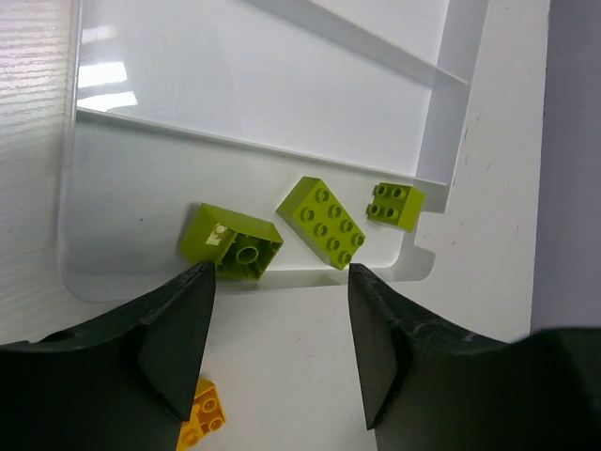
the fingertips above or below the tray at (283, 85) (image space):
below
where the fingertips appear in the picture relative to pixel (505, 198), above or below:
below
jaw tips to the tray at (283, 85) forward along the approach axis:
5 in
